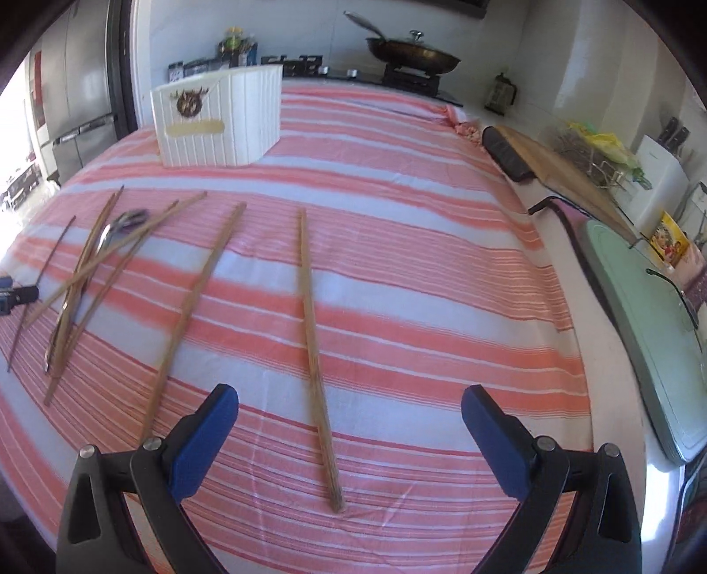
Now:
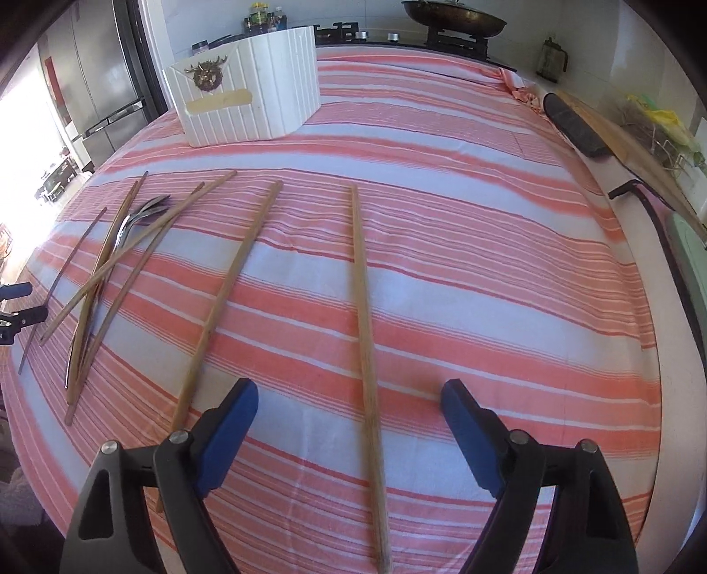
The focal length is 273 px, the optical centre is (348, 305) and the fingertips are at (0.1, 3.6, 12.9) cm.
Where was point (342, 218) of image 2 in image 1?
[293, 234]
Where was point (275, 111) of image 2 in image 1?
[242, 142]
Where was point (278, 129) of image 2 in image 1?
[242, 158]
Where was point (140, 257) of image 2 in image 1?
[122, 259]
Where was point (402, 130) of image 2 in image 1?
[348, 163]
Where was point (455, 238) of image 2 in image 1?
[384, 249]
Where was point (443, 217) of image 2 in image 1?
[375, 234]
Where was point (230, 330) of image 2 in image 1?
[203, 315]
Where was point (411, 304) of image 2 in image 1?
[345, 295]
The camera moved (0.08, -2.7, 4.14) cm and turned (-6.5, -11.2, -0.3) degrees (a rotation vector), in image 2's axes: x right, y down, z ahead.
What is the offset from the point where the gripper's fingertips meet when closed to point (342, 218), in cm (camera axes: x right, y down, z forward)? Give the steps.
In image 1: (293, 234)
Lens distortion: small
With the camera's turn undone = (293, 234) rotated by (6.5, 11.2, 0.3) degrees = (347, 201)
Shift in y = 201 − 218 = -17 px
Pixels from centre = 201 − 305 = -104 px
Depth = (focal length × move down − pixels from centre × move ahead) / shift = (273 × (-2.7) − (-104) × 4.14) / (-17) = (-737.1 − (-430.56)) / (-17) = -306.54 / (-17) = 18.0 cm
Right of the camera ≈ -0.5 cm
Down from the camera ≈ -6.0 cm
From the fingertips = (right, down, depth) − fingertips = (-0.5, -6.0, 18.0) − (0.1, 3.6, 12.9) = (-0.6, -9.6, 5.1) cm
Would closing now pinch that exact spot? no
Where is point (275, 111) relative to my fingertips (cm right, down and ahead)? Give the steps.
In image 1: (242, 142)
Lens distortion: too large to triangulate
Estimated depth ≈ 22.1 cm
Right of the camera ≈ -7.6 cm
Down from the camera ≈ -20.0 cm
From the fingertips = (right, down, depth) − fingertips = (-7.6, -20.0, 22.1) − (0.1, 3.6, 12.9) = (-7.7, -23.6, 9.2) cm
Would closing now pinch that exact spot? no
